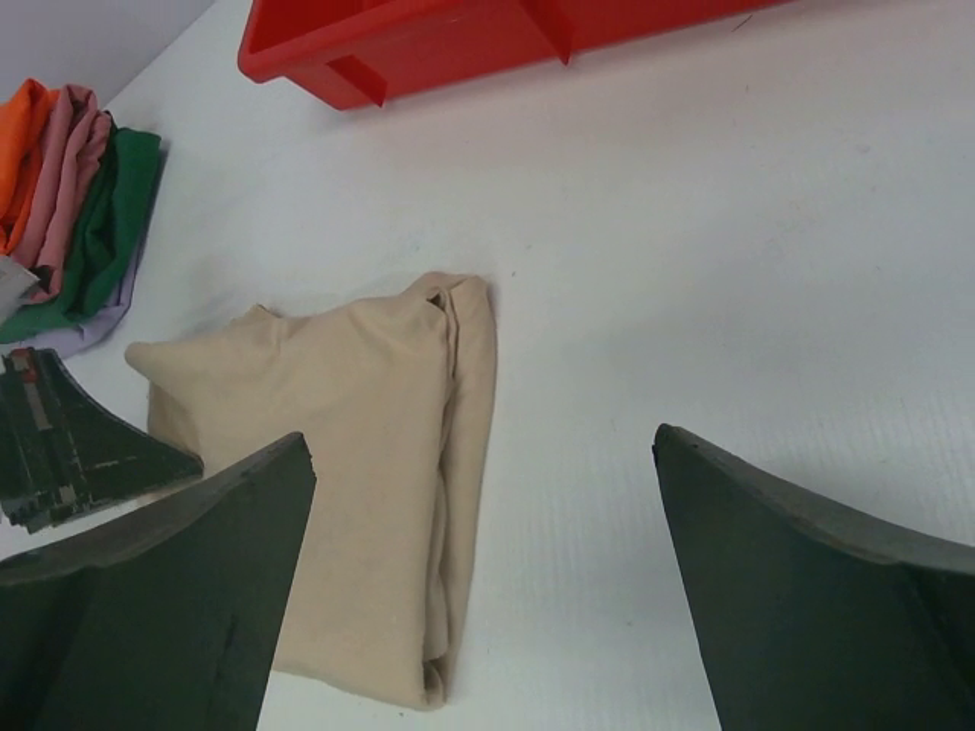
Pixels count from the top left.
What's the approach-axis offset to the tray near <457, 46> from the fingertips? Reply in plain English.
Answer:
Along where the gripper points, the separation between its tips and the tray near <457, 46> is 27.5 cm.
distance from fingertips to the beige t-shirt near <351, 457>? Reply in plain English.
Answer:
From the fingertips, the distance to the beige t-shirt near <351, 457> comes to 21.7 cm.
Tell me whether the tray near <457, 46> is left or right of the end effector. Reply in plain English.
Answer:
To center on the tray near <457, 46>, the arm must translate left.
